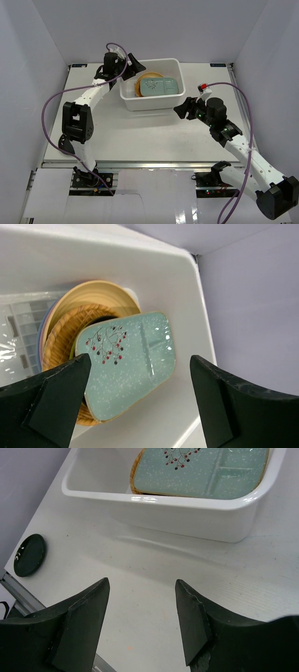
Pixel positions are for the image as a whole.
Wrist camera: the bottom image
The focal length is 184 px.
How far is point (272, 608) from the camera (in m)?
0.28
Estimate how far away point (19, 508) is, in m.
0.69
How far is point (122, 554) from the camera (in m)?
0.45
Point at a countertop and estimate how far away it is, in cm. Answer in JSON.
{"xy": [142, 588], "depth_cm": 39.4}
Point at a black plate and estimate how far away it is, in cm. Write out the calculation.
Position in the image: (30, 554)
Endpoints: (18, 575), (42, 536)
Span in pixels = sqrt((42 - 18)^2 + (575 - 536)^2) = 46 px
True span: about 14.9 cm
Depth = focal length * true span / span in pixels = 184 * 14.9 / 46 = 59.6 cm
